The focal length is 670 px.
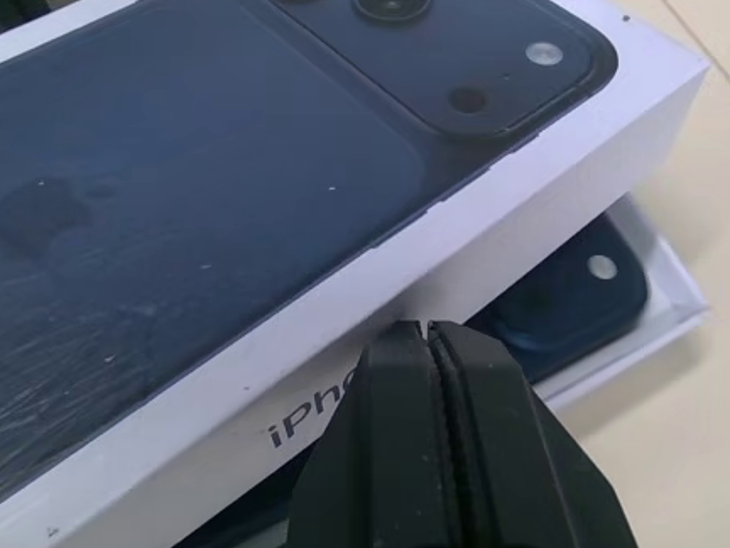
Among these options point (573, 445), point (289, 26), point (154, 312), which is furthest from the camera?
point (289, 26)

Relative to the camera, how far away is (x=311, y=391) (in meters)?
0.093

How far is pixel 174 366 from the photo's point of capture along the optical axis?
0.283 ft

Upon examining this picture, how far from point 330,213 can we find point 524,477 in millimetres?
51

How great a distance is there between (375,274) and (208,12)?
6.9 centimetres

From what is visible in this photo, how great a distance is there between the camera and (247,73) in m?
0.118

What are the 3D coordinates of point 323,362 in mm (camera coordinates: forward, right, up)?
(90, -6, -12)

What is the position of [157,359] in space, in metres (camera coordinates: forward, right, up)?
(0.087, -0.027, -0.011)

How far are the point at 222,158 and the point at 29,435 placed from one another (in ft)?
0.163

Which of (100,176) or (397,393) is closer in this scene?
(397,393)

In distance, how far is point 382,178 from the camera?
0.339 feet

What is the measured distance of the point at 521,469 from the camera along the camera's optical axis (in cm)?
6.3

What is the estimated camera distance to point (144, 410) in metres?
0.083

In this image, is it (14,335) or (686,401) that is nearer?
(14,335)

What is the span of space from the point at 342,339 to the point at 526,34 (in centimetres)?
7.0

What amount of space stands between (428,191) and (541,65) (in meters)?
0.036

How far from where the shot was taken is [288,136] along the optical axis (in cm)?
10.9

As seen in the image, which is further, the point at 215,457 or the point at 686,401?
the point at 686,401

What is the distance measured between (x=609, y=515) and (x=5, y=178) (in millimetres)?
98

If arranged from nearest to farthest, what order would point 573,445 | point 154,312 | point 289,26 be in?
point 573,445 → point 154,312 → point 289,26

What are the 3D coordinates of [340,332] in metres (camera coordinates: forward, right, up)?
(0.089, -0.003, -0.008)

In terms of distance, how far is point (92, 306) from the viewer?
3.60 inches

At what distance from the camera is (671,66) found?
0.118m
